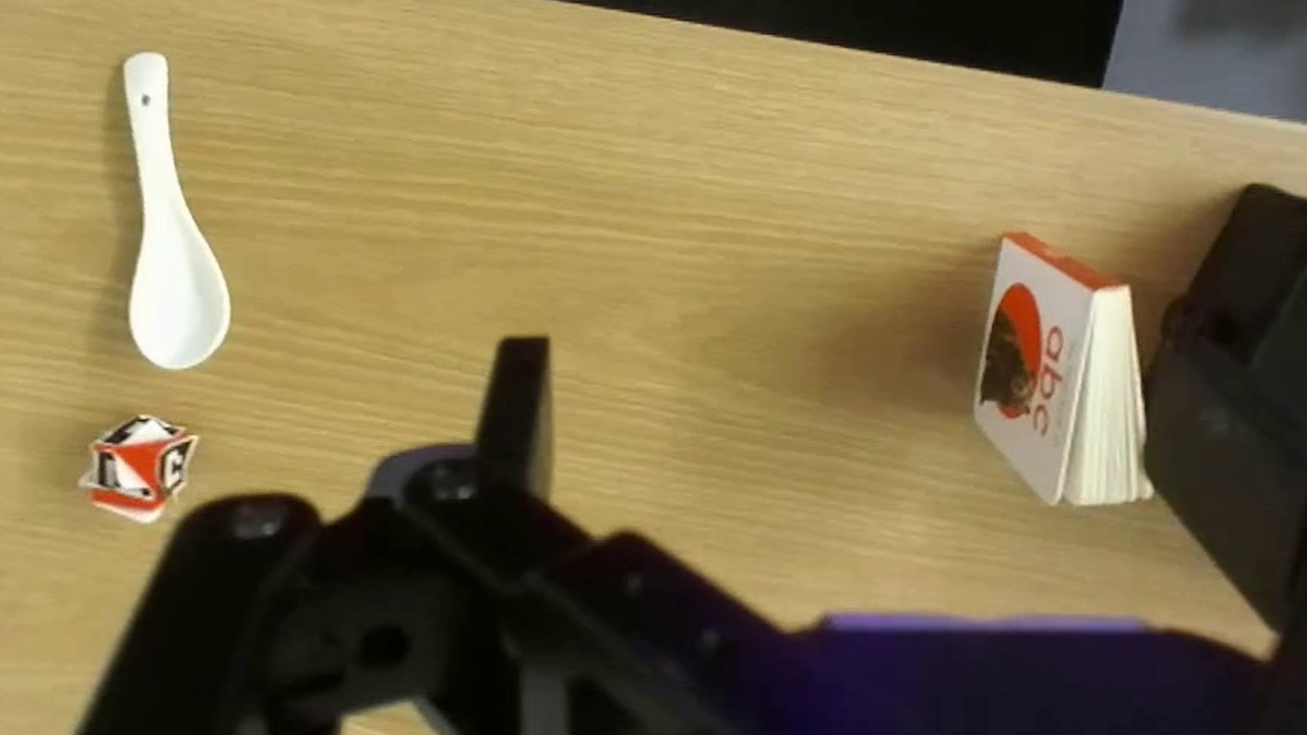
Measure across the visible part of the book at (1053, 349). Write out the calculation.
Real span ≈ 11.0 cm
Endpoints: (1044, 243), (1068, 503)
Apparent span = √((1068 − 1044)² + (503 − 243)²) = 261 px
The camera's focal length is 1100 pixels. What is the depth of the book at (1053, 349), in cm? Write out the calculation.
Distance = focal length × real span / apparent span = 1100 × 11.0 / 261 = 46.4 cm
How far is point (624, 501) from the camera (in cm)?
54.4
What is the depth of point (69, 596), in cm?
55.3
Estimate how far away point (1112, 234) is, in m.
0.519
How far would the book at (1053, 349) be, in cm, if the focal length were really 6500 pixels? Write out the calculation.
Distance = focal length × real span / apparent span = 6500 × 11.0 / 261 = 273.9 cm
